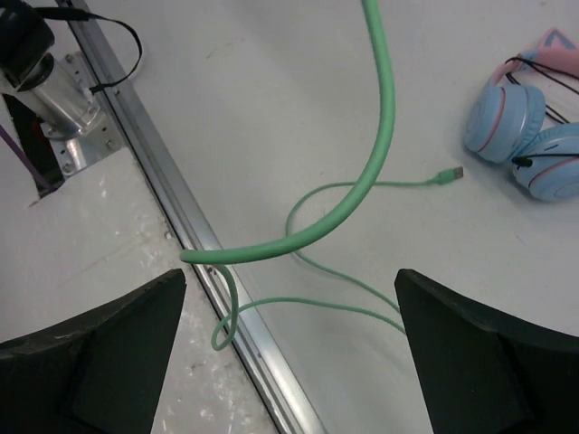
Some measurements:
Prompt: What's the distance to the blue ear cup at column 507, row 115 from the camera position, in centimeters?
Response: Somewhere near 34.1cm.

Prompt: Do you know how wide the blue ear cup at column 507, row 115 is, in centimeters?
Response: I'd say 6.9cm.

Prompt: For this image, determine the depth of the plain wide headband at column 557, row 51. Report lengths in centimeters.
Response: Looks like 41.6cm.

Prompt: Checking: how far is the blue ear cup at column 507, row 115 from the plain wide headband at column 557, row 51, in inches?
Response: ~6.4in

